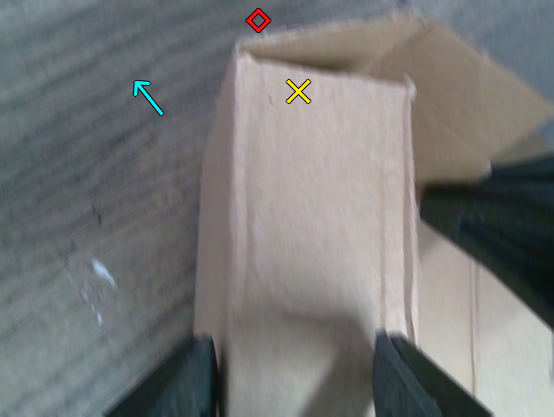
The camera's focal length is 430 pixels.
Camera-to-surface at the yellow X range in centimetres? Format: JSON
{"value_cm": 9.6}
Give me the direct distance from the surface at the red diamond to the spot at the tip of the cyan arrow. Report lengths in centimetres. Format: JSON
{"value_cm": 6.2}
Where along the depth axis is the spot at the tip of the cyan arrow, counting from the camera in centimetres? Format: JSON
{"value_cm": 17.5}
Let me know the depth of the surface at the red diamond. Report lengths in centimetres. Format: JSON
{"value_cm": 19.2}
